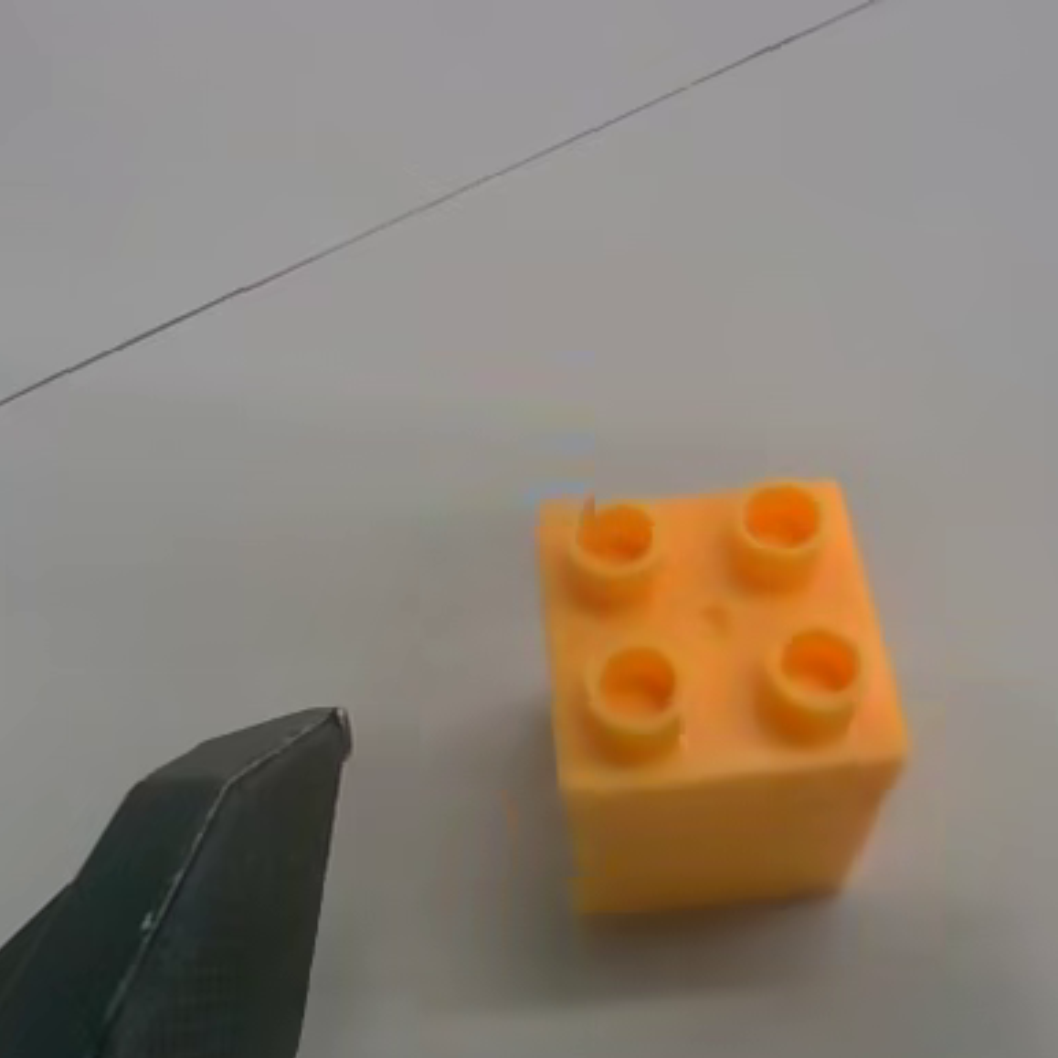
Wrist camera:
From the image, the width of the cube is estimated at 1.2 inches.
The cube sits 3.9 inches from the camera.
